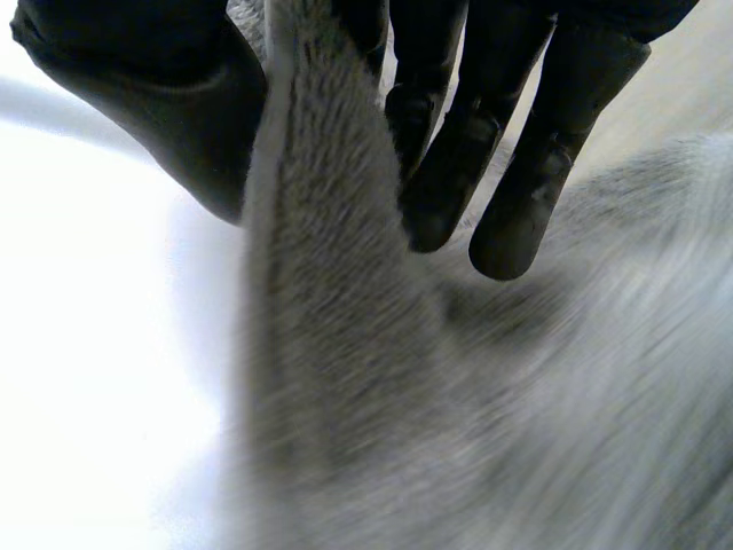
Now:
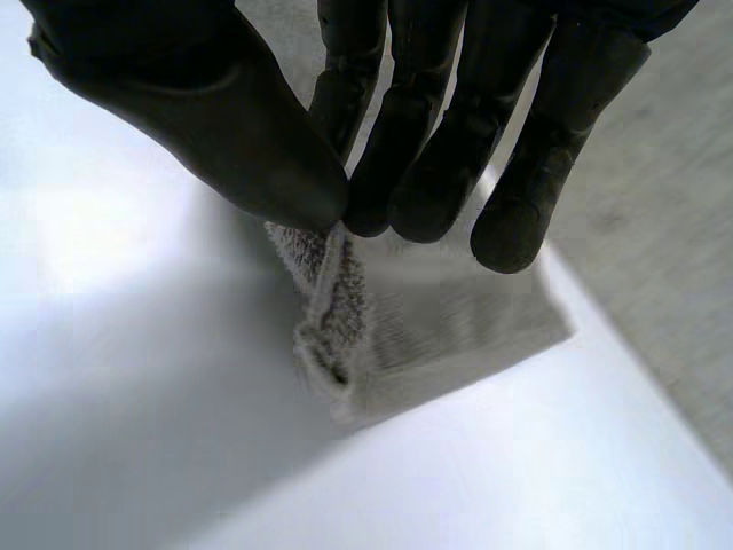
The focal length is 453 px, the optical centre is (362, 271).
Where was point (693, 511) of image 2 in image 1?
out of view
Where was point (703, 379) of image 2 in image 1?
out of view
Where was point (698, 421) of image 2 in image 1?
out of view
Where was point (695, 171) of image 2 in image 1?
out of view
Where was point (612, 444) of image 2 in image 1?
out of view
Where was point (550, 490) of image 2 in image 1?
out of view
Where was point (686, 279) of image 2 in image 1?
out of view
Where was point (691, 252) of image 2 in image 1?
out of view
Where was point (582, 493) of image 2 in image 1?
out of view
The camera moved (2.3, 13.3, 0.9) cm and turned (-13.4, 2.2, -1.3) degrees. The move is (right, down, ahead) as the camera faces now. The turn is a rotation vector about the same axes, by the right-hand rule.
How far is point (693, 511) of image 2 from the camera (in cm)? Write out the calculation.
Match in image 1: out of view, so can't triangulate
Estimated depth ≈ 39.8 cm
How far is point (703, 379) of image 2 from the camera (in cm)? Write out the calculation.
Match in image 1: out of view, so can't triangulate
Estimated depth ≈ 48.3 cm
